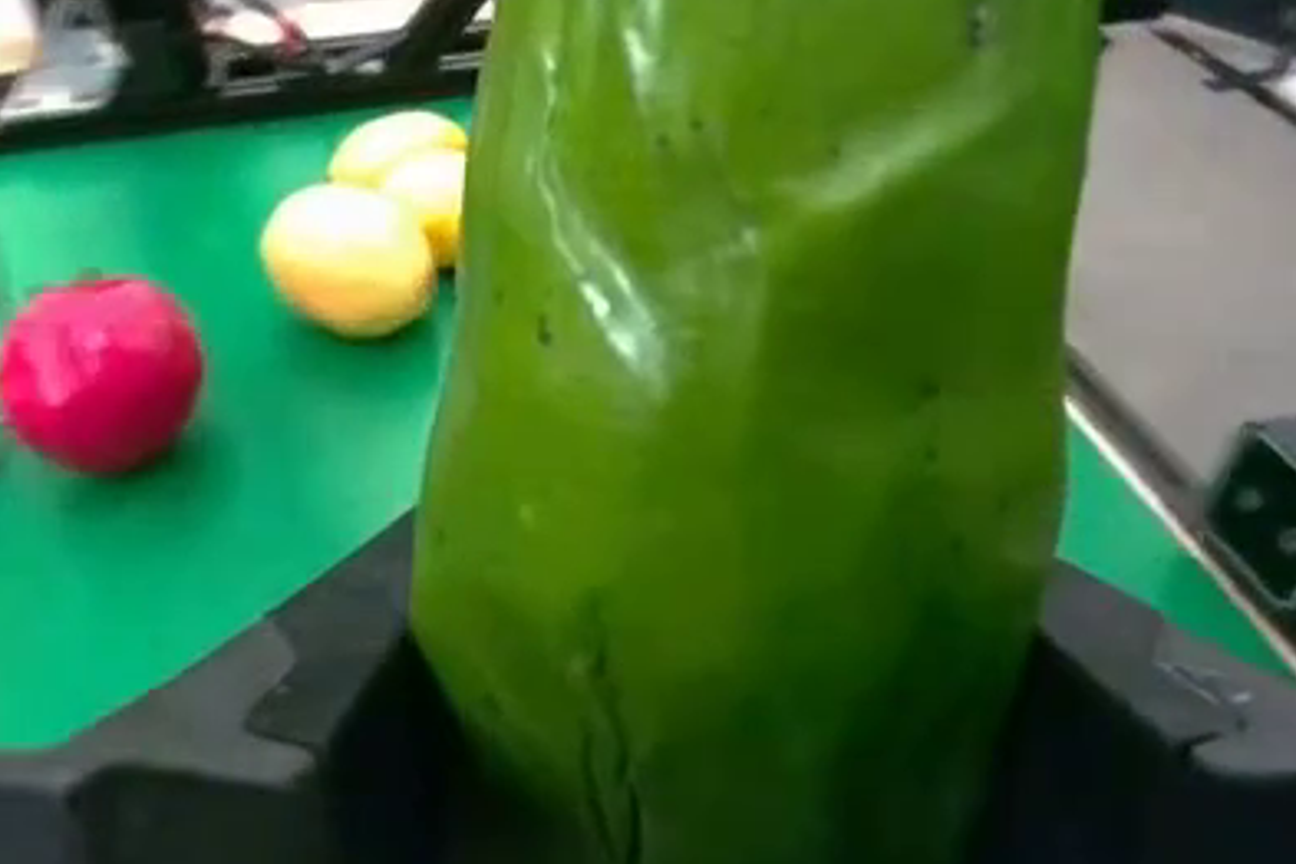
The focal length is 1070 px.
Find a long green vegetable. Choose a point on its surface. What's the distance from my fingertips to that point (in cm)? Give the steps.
Where the fingertips would meet: at (679, 531), depth: about 11.0 cm
Long green vegetable: at (743, 486), depth: about 6.4 cm
Ahead = object depth - fingertip depth = 6.4 - 11.0 = -4.6 cm
Right of the fingertips: about 0.0 cm
Down from the fingertips: about -1.1 cm
Straight-line distance = sqrt(ahead^2 + right^2 + down^2) = sqrt((-4.6)^2 + 0.0^2 + (-1.1)^2) = 4.7 cm
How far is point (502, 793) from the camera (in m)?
0.07
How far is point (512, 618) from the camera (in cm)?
7.0
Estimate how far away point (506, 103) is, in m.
0.07
